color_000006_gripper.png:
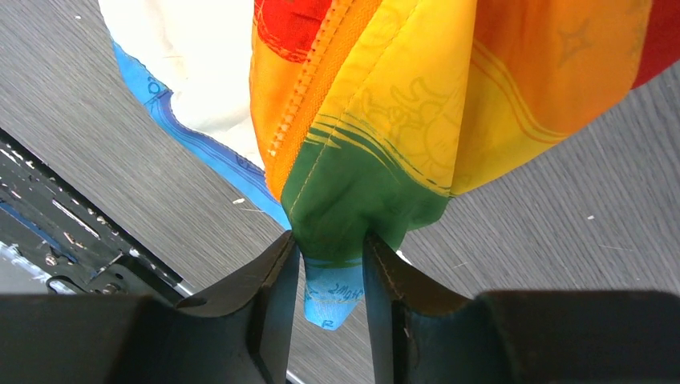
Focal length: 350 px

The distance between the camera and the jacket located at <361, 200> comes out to 11.7 cm.
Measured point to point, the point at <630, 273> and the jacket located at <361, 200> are 14.6 cm apart.
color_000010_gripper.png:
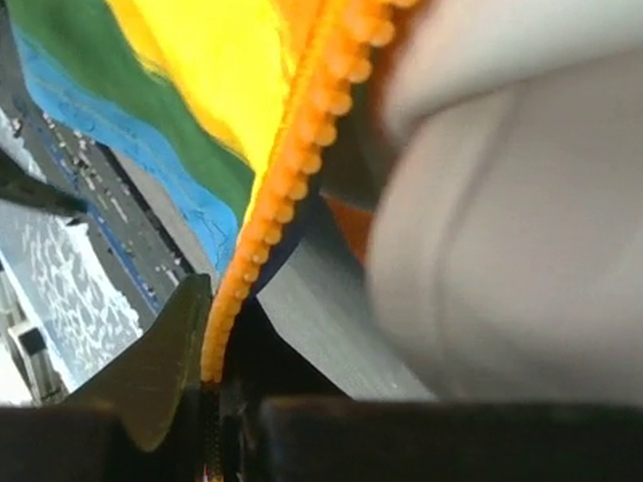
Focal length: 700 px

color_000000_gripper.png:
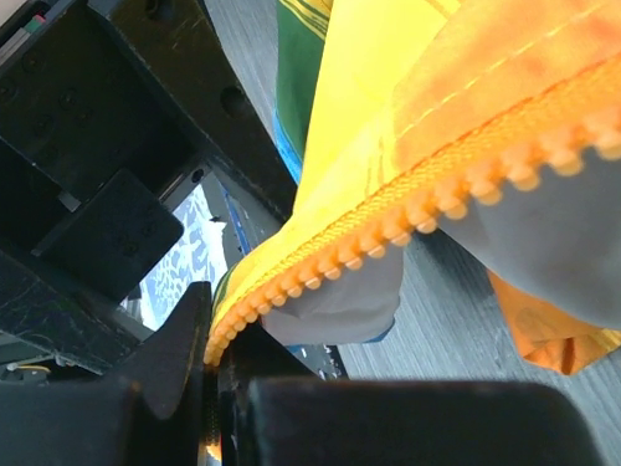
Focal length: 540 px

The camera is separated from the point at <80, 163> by 14.4 cm.
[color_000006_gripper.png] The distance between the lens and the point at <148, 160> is 19.4 cm.
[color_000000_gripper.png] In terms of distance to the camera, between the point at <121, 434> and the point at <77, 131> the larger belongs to the point at <77, 131>.
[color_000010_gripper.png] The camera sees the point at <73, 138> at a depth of 35.3 cm.
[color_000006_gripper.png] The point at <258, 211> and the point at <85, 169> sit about 11.3 cm from each other.
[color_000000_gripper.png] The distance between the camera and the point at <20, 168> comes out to 14.3 cm.
